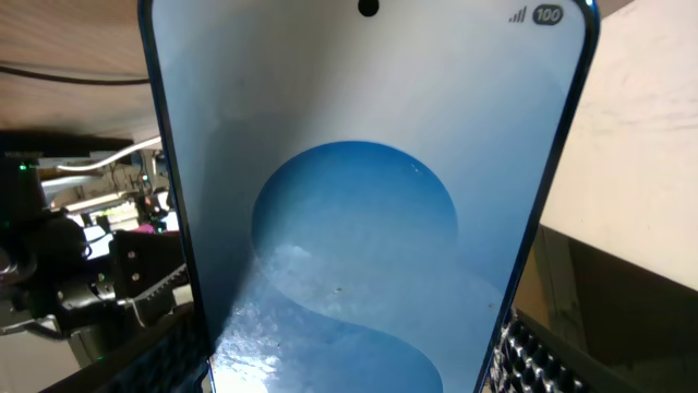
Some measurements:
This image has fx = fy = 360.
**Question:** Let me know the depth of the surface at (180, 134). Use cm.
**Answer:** Estimated at 6.6 cm.

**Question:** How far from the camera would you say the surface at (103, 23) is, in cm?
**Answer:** Roughly 21.0 cm from the viewpoint.

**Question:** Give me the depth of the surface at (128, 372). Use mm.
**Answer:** Somewhere near 61 mm.

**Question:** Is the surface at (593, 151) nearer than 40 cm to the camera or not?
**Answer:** no

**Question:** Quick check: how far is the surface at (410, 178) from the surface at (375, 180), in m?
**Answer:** That's roughly 0.007 m.

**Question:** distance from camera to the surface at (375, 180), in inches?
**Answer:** Roughly 2.7 in from the viewpoint.

